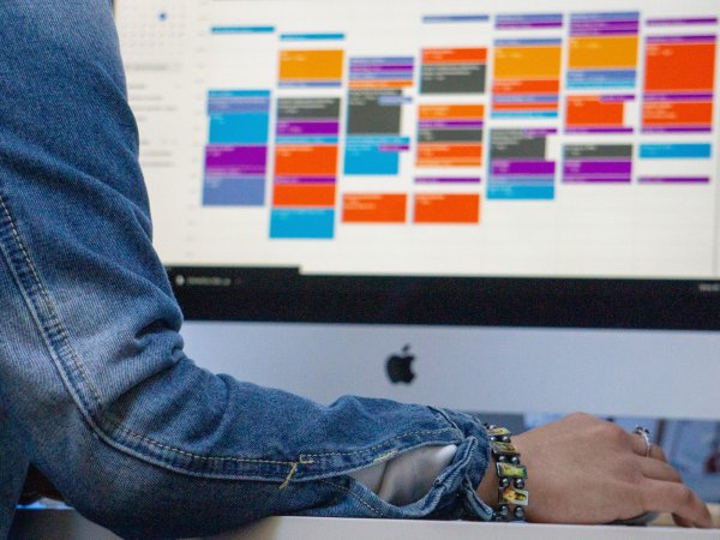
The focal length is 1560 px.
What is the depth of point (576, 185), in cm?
133.7
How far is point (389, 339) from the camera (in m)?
1.36
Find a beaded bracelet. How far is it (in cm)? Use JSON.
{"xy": [508, 475], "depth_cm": 99.4}
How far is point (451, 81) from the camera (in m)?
1.37
